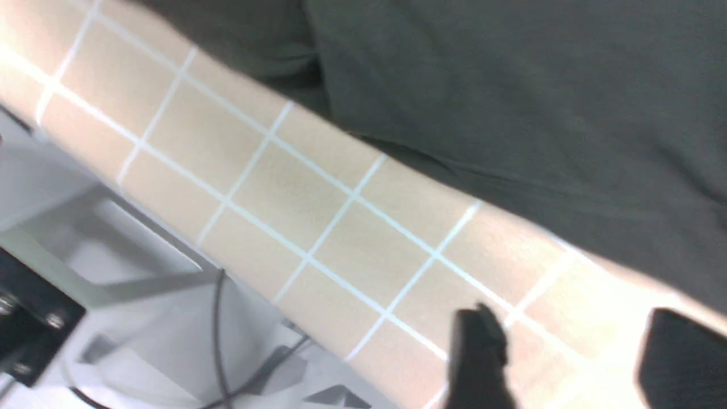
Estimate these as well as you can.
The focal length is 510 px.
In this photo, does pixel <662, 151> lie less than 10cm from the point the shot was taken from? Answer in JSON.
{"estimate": false}
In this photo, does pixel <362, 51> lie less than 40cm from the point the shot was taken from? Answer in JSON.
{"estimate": true}
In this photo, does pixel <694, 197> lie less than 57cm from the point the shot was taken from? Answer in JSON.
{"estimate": true}
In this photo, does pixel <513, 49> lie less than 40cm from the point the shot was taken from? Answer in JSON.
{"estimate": true}
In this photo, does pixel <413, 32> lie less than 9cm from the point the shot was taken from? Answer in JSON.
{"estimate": false}
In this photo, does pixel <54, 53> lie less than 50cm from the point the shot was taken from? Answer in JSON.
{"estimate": true}
